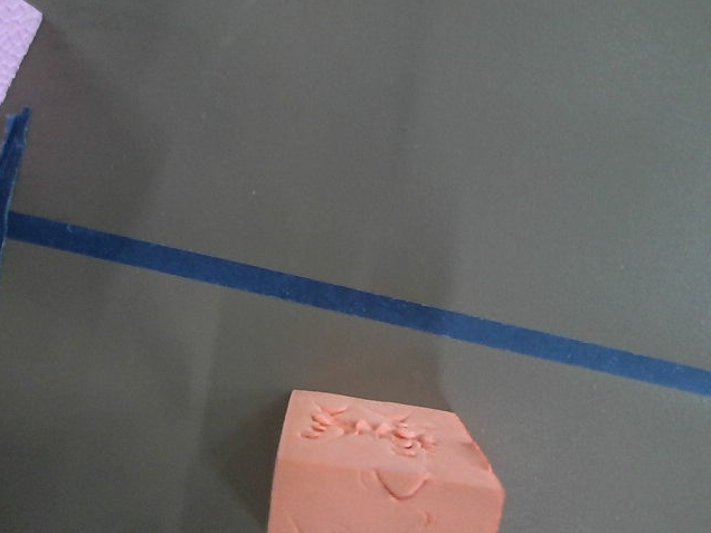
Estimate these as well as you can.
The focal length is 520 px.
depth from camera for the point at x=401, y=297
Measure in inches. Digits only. 7.4
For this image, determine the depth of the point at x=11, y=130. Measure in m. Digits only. 0.180
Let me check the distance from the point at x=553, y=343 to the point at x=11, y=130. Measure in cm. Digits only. 20.8
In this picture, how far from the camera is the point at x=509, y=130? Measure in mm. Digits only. 187
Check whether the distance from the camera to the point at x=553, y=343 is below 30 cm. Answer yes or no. Yes.
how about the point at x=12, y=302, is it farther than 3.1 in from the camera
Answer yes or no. Yes.
